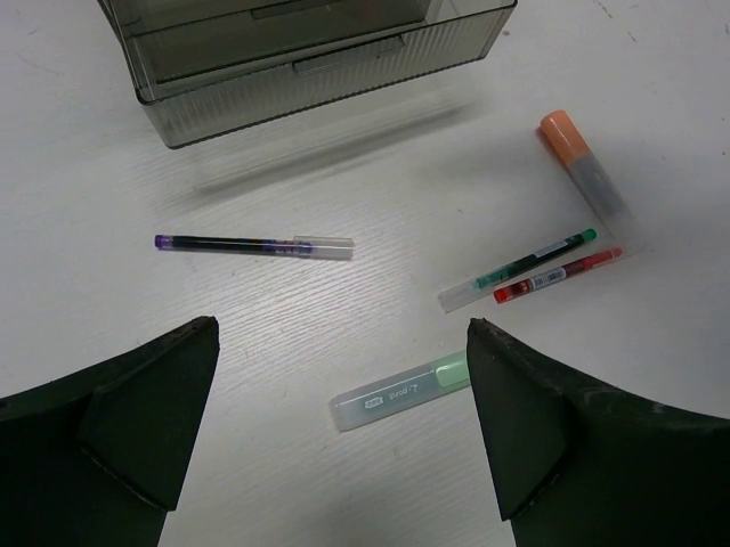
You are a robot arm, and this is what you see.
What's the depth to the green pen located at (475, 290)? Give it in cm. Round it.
33
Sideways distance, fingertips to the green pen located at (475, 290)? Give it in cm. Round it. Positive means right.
9
